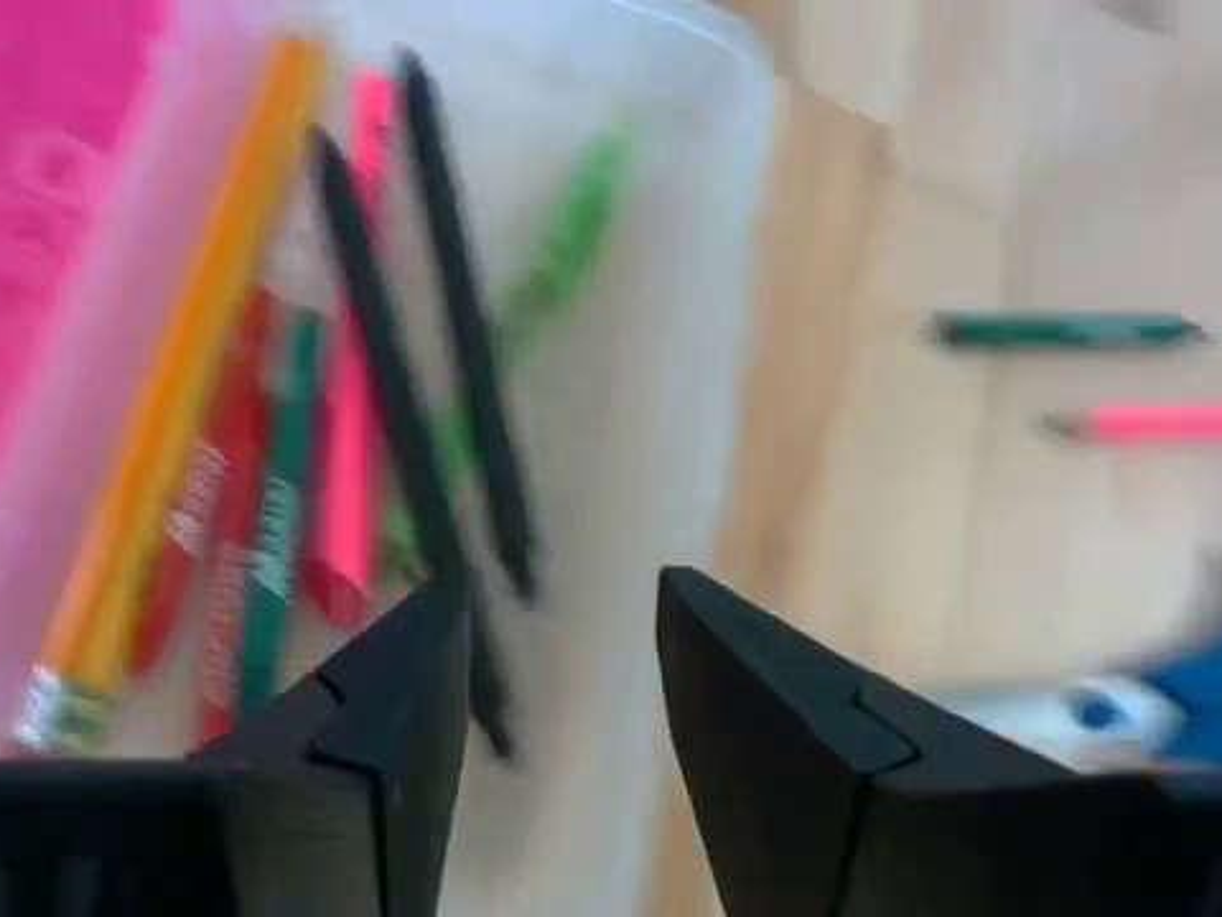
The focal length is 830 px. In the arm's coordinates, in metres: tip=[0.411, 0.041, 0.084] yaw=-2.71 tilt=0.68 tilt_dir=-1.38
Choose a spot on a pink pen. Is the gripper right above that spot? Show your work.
Pink pen: pixel (339, 561)
Where the gripper would land: (470, 661)
Error right in the picture ≈ -0.030 m
Error up in the picture ≈ 0.018 m
Picture right, in the arm's axes = (cos(yaw), sin(yaw)) = (cos(-2.71), sin(-2.71)) = (-0.908, -0.418)
Picture up, in the arm's axes = (-sin(yaw), cos(yaw)) = (0.418, -0.908)
Move = error right × picture right + error up × picture up = -0.030 × (-0.908, -0.418) + 0.018 × (0.418, -0.908) = (0.035, -0.004) m
Target = tip + move = (0.411, 0.041) + (0.035, -0.004) = (0.446, 0.037) m
Distance to move = √(0.035² + (-0.004)²) = 0.035 m
Lined up (within 0.02 m)? 0.035 ≥ 0.02, so no
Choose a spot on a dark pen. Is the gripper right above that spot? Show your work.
Dark pen: pixel (423, 118)
Where the gripper would land: (470, 661)
Error right in the picture ≈ -0.016 m
Error up in the picture ≈ 0.131 m
Picture right, in the arm's axes = (cos(yaw), sin(yaw)) = (cos(-2.71), sin(-2.71)) = (-0.908, -0.418)
Picture up, in the arm's axes = (-sin(yaw), cos(yaw)) = (0.418, -0.908)
Move = error right × picture right + error up × picture up = -0.016 × (-0.908, -0.418) + 0.131 × (0.418, -0.908) = (0.069, -0.112) m
Target = tip + move = (0.411, 0.041) + (0.069, -0.112) = (0.480, -0.071) m
Distance to move = √(0.069² + (-0.112)²) = 0.132 m
Lined up (within 0.02 m)? 0.132 ≥ 0.02, so no
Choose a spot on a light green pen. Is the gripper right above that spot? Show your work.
Light green pen: pixel (543, 294)
Where the gripper would land: (470, 661)
Error right in the picture ≈ 0.016 m
Error up in the picture ≈ 0.088 m
Picture right, in the arm's axes = (cos(yaw), sin(yaw)) = (cos(-2.71), sin(-2.71)) = (-0.908, -0.418)
Picture up, in the arm's axes = (-sin(yaw), cos(yaw)) = (0.418, -0.908)
Move = error right × picture right + error up × picture up = 0.016 × (-0.908, -0.418) + 0.088 × (0.418, -0.908) = (0.022, -0.087) m
Target = tip + move = (0.411, 0.041) + (0.022, -0.087) = (0.433, -0.046) m
Distance to move = √(0.022² + (-0.087)²) = 0.090 m
Lined up (within 0.02 m)? 0.090 ≥ 0.02, so no
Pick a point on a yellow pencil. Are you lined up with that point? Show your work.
Yellow pencil: pixel (77, 673)
Where the gripper would land: (470, 661)
Error right in the picture ≈ -0.080 m
Error up in the picture ≈ -0.005 m
Picture right, in the arm's axes = (cos(yaw), sin(yaw)) = (cos(-2.71), sin(-2.71)) = (-0.908, -0.418)
Picture up, in the arm's axes = (-sin(yaw), cos(yaw)) = (0.418, -0.908)
Move = error right × picture right + error up × picture up = -0.080 × (-0.908, -0.418) + (-0.005) × (0.418, -0.908) = (0.071, 0.038) m
Target = tip + move = (0.411, 0.041) + (0.071, 0.038) = (0.482, 0.079) m
Distance to move = √(0.071² + 0.038²) = 0.081 m
Lined up (within 0.02 m)? 0.081 ≥ 0.02, so no
